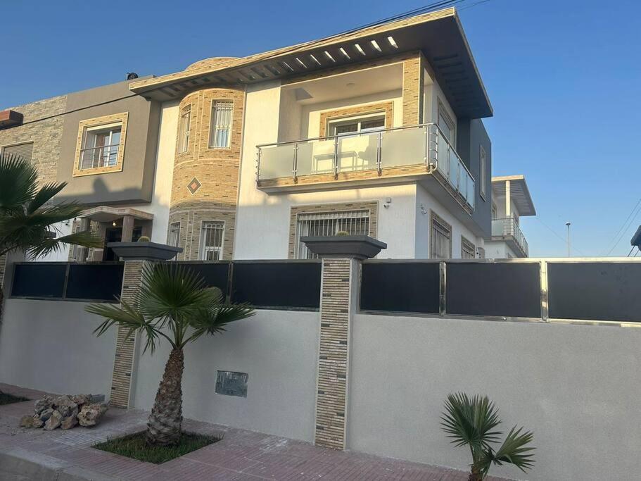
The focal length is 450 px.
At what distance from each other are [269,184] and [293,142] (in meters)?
1.25

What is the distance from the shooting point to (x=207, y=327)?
6.72m

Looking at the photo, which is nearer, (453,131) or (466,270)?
(466,270)

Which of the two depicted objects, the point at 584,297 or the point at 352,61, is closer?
the point at 584,297

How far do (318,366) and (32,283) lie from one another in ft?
26.1

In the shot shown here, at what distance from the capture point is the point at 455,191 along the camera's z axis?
11.9m

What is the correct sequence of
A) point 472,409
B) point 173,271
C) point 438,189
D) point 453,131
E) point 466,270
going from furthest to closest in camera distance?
point 453,131
point 438,189
point 173,271
point 466,270
point 472,409

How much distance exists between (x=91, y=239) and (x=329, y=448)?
20.2ft

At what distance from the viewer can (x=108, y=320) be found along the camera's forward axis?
22.4ft

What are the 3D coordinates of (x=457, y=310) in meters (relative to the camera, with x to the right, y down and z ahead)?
(1.88, 0.95, 6.14)

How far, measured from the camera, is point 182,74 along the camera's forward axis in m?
13.0

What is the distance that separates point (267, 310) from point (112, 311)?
2351mm

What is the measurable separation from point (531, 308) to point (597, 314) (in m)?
0.71

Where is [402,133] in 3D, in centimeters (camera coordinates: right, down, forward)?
(192, -252, 1058)

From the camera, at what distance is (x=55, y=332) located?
981 cm

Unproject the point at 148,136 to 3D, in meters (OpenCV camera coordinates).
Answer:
(-5.39, -3.27, 14.11)

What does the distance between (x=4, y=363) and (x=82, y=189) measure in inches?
250

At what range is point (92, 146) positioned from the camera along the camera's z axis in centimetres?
1545

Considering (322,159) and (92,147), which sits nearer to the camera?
(322,159)

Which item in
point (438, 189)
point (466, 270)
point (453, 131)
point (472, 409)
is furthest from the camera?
point (453, 131)

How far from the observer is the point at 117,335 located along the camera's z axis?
8.77 metres

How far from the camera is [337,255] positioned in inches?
270

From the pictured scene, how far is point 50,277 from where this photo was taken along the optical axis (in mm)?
10359
